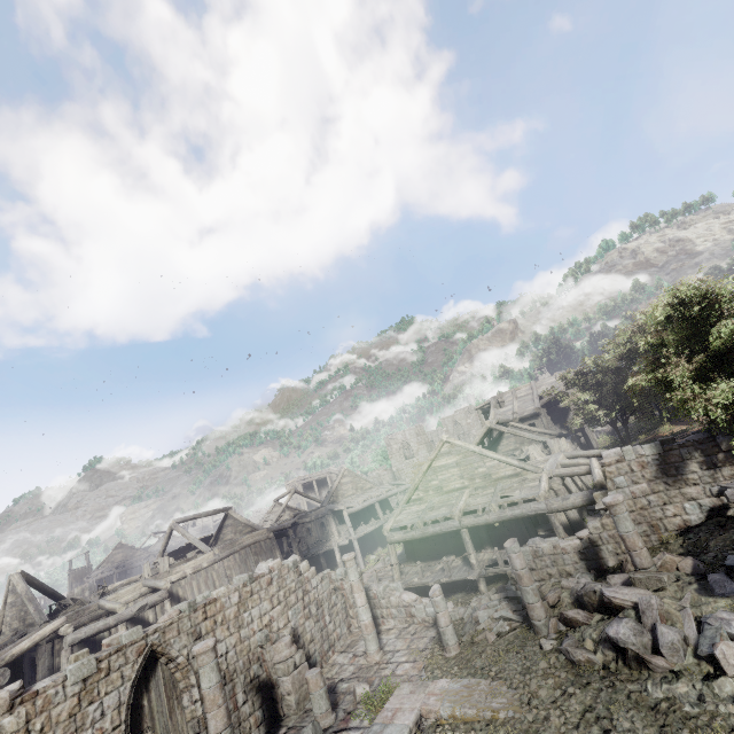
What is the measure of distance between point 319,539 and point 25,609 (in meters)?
21.5

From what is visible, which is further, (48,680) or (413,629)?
(413,629)

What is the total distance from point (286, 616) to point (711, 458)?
1653 cm

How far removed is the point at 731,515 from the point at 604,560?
407 centimetres

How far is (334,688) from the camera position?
541 inches

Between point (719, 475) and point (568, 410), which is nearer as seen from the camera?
point (719, 475)

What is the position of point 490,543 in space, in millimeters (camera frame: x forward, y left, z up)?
(19125, -6425, -9174)

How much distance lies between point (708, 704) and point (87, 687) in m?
14.2

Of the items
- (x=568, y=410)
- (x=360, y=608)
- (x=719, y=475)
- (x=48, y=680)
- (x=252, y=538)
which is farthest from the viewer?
(x=568, y=410)

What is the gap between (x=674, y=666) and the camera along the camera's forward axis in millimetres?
8078

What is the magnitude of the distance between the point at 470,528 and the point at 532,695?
8.65 metres

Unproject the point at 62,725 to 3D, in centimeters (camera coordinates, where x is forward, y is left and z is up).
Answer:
(886, 735, -865)

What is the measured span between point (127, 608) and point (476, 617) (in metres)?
17.7

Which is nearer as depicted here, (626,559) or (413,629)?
(626,559)

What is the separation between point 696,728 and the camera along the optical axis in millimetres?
6934

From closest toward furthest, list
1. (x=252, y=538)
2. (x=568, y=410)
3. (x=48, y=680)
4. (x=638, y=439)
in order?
(x=48, y=680) → (x=252, y=538) → (x=638, y=439) → (x=568, y=410)

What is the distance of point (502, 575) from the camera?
18094 millimetres

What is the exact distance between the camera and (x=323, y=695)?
1188cm

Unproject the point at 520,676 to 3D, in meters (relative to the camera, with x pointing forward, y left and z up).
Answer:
(10.45, -4.36, -8.80)

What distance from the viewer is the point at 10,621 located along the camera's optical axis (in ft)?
69.8

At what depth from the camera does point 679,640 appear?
823 cm

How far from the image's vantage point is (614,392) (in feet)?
84.6

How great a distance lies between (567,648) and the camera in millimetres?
10086
